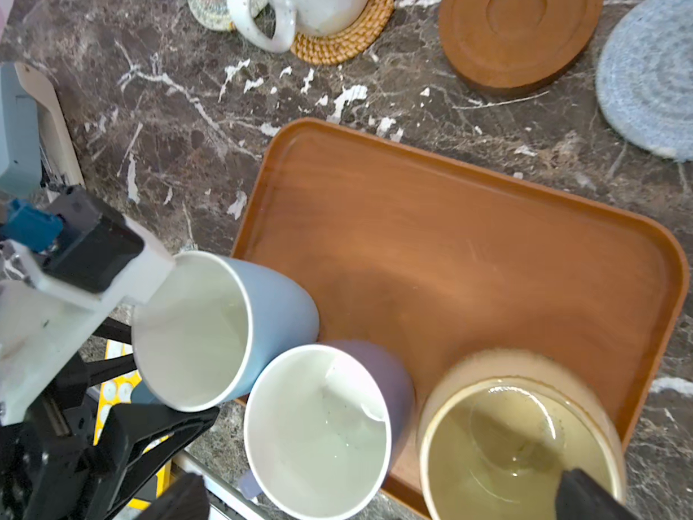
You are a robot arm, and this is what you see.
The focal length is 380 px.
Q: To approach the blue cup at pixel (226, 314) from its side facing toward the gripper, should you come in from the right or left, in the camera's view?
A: Right
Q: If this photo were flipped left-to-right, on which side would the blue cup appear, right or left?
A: Right
